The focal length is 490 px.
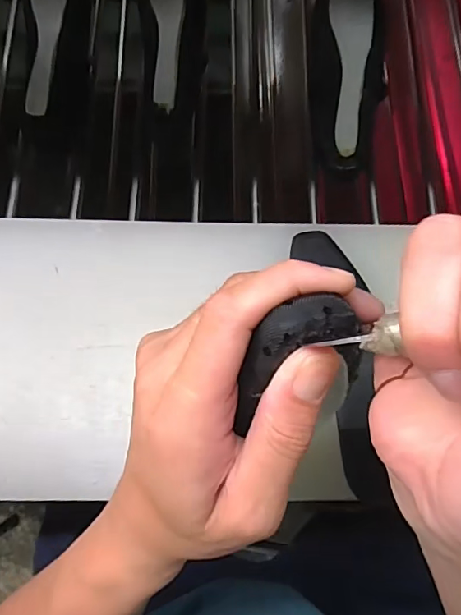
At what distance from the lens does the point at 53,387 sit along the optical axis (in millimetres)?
406

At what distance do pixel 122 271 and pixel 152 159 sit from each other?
0.15 meters

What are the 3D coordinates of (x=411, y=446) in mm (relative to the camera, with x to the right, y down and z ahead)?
(56, 43, 156)

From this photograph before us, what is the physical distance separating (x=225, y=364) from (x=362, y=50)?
462 millimetres

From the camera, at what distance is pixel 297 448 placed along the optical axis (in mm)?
183

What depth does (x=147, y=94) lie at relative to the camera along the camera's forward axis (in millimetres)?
513

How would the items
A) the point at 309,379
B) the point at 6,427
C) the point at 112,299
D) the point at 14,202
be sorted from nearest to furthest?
the point at 309,379 < the point at 6,427 < the point at 112,299 < the point at 14,202

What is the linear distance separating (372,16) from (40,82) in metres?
0.35

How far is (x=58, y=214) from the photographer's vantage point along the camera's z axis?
0.51 metres

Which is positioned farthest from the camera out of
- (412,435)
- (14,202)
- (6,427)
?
(14,202)

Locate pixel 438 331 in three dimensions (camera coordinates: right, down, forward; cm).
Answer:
(5.0, 0.6, 12.1)

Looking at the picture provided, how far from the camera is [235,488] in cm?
19.0

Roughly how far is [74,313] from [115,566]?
23.7 cm

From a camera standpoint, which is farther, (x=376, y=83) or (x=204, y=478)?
(x=376, y=83)

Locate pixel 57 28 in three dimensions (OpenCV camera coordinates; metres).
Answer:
(-0.183, -0.295, 0.504)

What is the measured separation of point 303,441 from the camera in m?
0.18

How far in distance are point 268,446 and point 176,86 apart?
0.44 meters

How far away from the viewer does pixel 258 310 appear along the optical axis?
0.591ft

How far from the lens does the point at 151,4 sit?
0.52 meters

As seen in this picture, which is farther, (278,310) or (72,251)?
(72,251)

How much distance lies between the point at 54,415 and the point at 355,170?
39.0 cm

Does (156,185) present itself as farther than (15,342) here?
Yes

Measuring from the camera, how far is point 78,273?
43.7 cm
